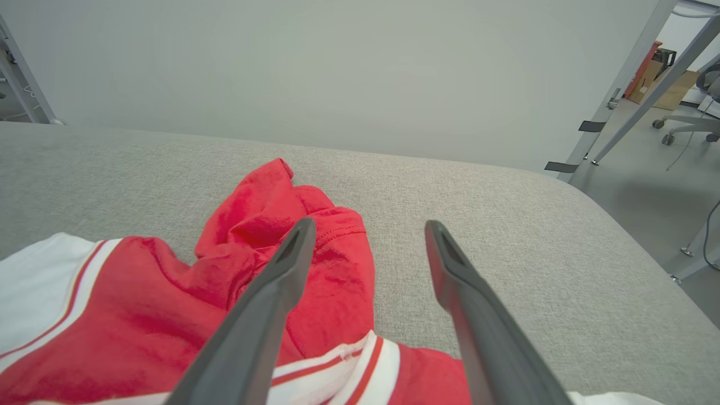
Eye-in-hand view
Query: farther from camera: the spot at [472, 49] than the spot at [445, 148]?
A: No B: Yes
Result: A
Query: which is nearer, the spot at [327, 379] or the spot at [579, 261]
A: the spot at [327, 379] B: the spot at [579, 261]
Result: A
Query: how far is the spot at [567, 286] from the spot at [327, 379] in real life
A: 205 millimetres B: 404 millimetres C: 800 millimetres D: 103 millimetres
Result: A
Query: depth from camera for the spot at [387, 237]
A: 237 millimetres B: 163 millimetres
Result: A
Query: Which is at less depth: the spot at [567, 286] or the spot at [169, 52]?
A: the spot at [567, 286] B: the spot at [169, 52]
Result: A
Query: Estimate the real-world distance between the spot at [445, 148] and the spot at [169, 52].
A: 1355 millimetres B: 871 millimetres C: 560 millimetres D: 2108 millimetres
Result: C
